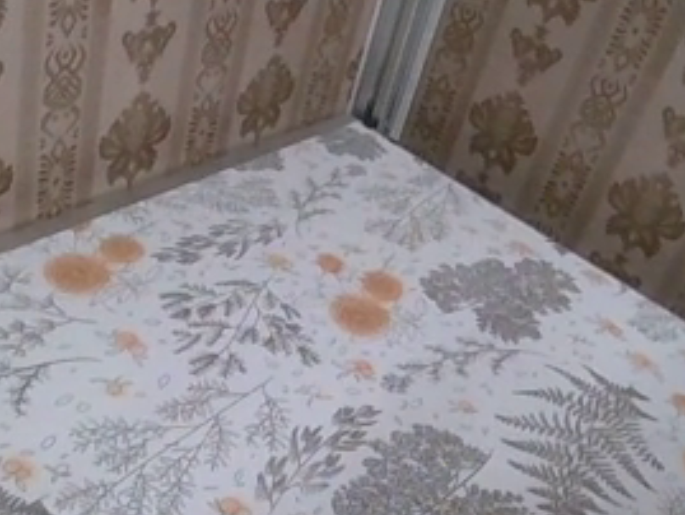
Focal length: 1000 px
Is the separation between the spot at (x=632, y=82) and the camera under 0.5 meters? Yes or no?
No
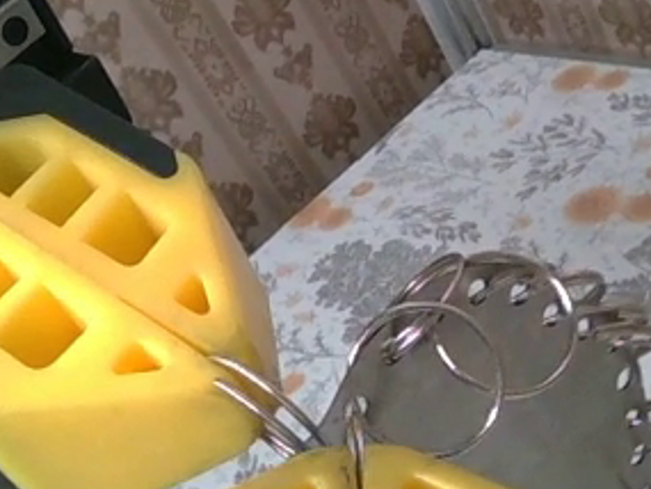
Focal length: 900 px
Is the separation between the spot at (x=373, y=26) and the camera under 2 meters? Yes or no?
Yes
